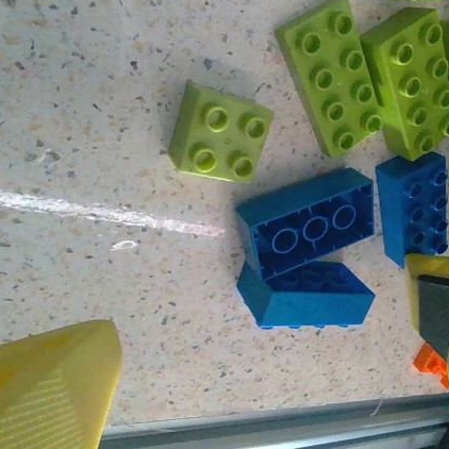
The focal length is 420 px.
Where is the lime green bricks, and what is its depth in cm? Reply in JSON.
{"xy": [346, 77], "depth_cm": 18.0}
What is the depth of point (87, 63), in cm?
14.5
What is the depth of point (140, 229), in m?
0.18
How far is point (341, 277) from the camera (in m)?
0.22
